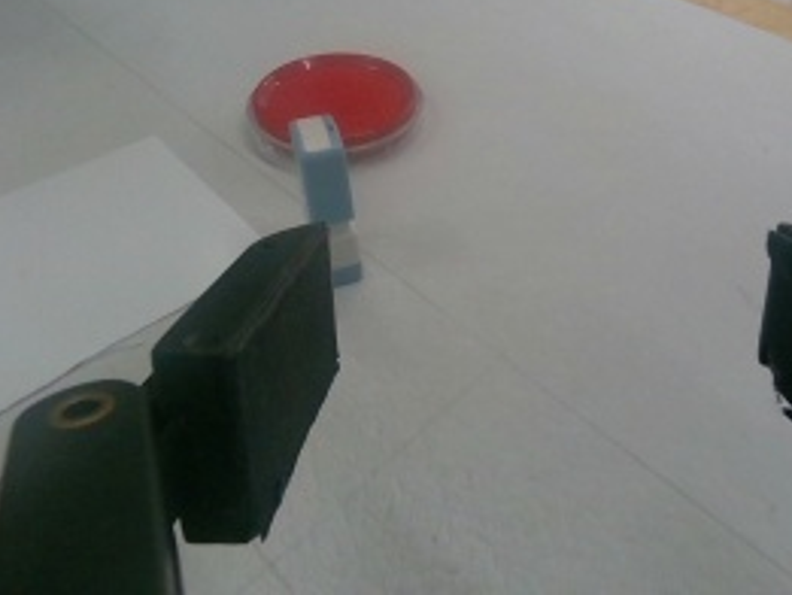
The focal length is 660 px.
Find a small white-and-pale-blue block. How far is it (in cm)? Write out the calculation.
Pixel: (314, 132)
Edges: (312, 120), (335, 224)
Apparent span = √((335 - 312)² + (224 - 120)²) = 107 px
Physical span ≈ 3.4 cm
Depth = focal length × physical span / apparent span = 660 × 3.4 / 107 = 21.0 cm
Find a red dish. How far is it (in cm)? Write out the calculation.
Pixel: (356, 86)
Edges: (250, 103), (417, 103)
Apparent span = 417 - 250 = 167 px
Physical span ≈ 7.6 cm
Depth = focal length × physical span / apparent span = 660 × 7.6 / 167 = 30.0 cm
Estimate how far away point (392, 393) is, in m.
0.210
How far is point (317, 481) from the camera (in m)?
0.187
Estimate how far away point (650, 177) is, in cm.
29.5
